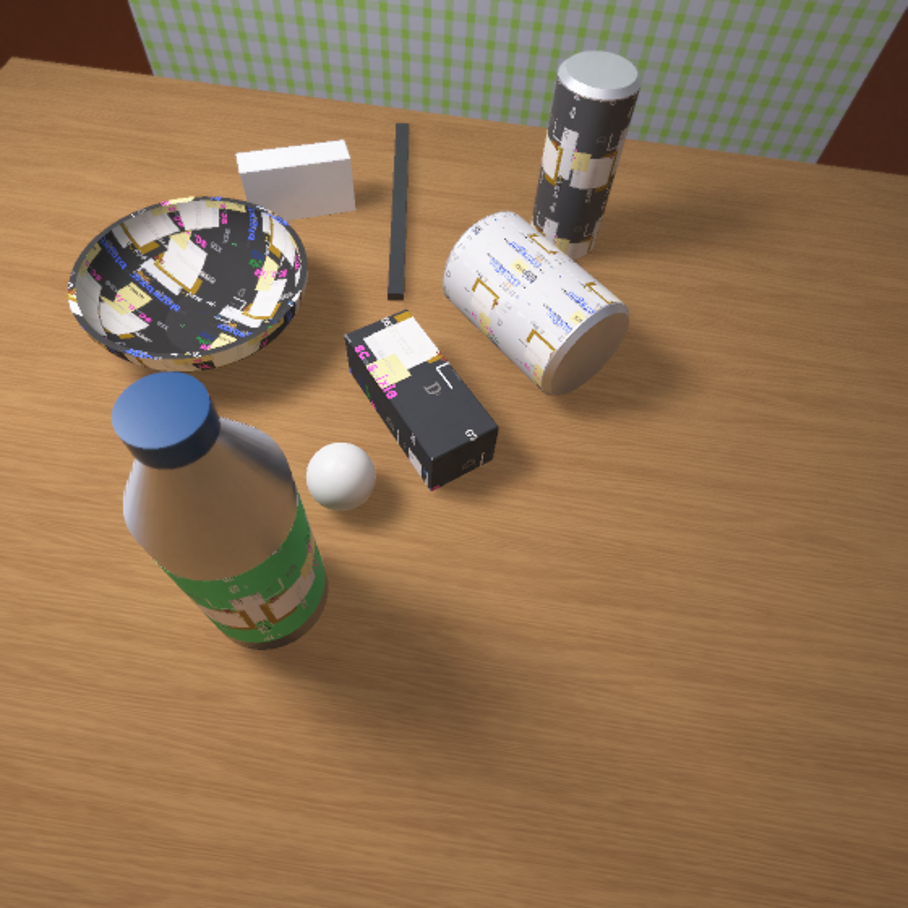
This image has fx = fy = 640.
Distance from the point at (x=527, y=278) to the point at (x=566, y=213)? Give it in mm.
104
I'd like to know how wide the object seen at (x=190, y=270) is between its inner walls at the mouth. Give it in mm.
140
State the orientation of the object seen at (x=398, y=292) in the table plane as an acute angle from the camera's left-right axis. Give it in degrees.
89
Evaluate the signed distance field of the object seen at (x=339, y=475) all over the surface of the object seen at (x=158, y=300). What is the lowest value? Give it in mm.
81
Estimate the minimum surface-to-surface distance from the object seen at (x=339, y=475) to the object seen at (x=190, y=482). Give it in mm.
20
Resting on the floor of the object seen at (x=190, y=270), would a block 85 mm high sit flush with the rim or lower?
No.
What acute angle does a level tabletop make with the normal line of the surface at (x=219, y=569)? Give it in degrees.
0
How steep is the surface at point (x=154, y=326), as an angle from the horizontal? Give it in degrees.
31
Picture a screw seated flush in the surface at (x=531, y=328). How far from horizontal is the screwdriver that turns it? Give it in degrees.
33
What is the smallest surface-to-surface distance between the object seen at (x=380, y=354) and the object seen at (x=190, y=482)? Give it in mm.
77
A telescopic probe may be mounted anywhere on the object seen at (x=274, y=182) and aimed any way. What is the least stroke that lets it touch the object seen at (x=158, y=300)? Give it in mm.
29
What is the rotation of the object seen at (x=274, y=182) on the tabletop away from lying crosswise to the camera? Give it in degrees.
16
